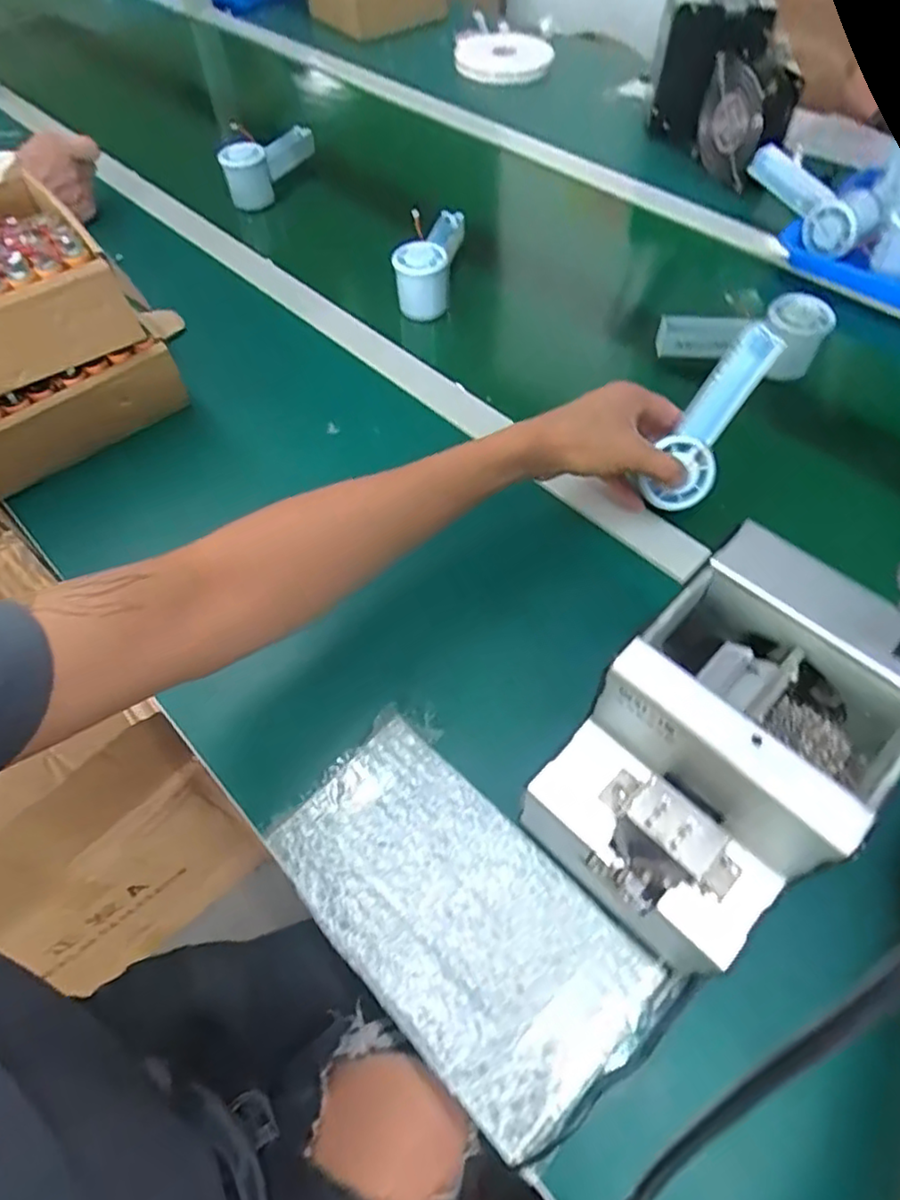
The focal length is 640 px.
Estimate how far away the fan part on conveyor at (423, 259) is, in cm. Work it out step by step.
Edges: (445, 209), (419, 323)
Real span: about 12.6 cm
Apparent span = sqrt((445 - 419)^2 + (323 - 209)^2) = 117 px
Depth = focal length * real span / apparent span = 640 * 12.6 / 117 = 68.9 cm
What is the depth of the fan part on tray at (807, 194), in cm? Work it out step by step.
Edges: (759, 149), (853, 250)
Real span: about 14.9 cm
Apparent span = sqrt((853 - 759)^2 + (250 - 149)^2) = 138 px
Depth = focal length * real span / apparent span = 640 * 14.9 / 138 = 69.1 cm
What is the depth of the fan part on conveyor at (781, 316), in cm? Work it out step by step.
Edges: (656, 333), (831, 333)
Real span: about 16.4 cm
Apparent span = 831 - 656 = 175 px
Depth = focal length * real span / apparent span = 640 * 16.4 / 175 = 60.0 cm
